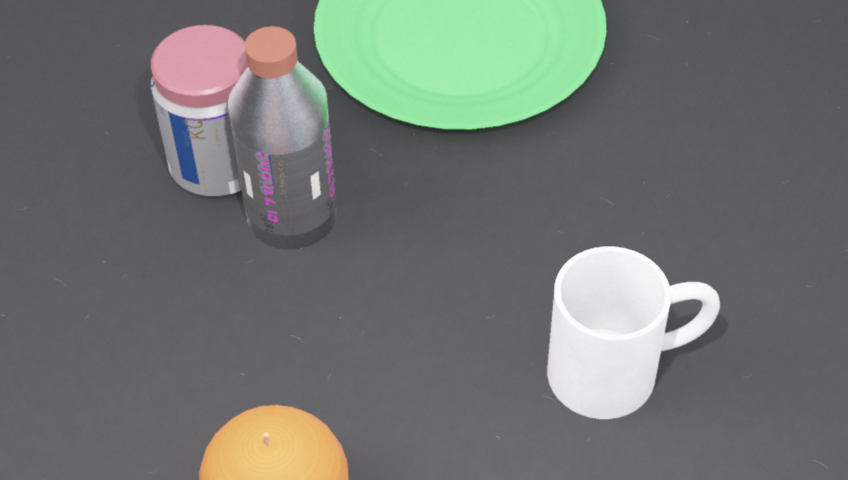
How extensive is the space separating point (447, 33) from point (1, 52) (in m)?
0.328

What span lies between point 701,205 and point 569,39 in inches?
6.63

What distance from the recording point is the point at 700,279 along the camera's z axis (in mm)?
971

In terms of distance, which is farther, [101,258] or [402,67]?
[402,67]

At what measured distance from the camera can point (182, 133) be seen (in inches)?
38.10

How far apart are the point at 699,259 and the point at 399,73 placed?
0.847 ft

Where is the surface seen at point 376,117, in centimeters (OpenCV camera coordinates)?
(-3.3, -8.6, 106.4)

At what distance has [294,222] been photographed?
3.181 ft

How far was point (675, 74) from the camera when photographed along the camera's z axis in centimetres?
108.6

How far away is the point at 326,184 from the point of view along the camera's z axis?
3.162ft

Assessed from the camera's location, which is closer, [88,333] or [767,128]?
[88,333]

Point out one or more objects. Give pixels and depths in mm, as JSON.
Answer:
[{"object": "bottle", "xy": [282, 144], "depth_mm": 911}, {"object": "mug", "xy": [615, 308], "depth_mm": 924}]

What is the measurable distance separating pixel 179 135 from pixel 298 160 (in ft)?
0.308

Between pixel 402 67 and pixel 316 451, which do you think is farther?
pixel 402 67

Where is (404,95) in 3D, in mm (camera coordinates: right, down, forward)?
(-14, -102, 1062)

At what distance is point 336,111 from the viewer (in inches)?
42.03

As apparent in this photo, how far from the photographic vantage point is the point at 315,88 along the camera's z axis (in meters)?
0.915

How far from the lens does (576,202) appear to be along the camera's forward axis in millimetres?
1013
